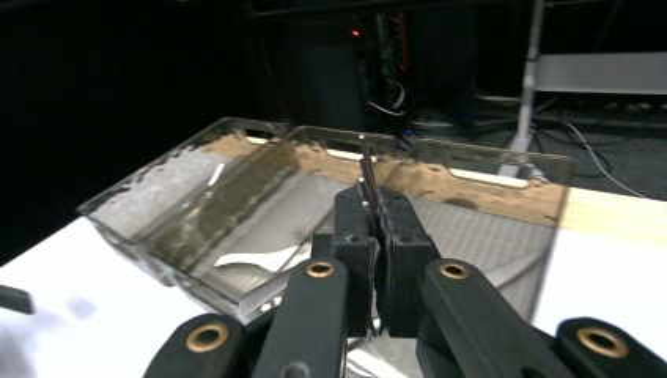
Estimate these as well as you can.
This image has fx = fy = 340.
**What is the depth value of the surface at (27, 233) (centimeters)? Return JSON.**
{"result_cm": 67.6}

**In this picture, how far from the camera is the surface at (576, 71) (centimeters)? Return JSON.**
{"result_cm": 136.4}

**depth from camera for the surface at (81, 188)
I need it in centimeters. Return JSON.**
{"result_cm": 76.4}

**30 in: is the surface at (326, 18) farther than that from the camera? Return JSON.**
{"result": true}

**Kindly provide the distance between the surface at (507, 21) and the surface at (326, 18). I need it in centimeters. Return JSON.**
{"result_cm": 104.5}

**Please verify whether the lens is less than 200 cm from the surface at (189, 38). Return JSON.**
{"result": true}

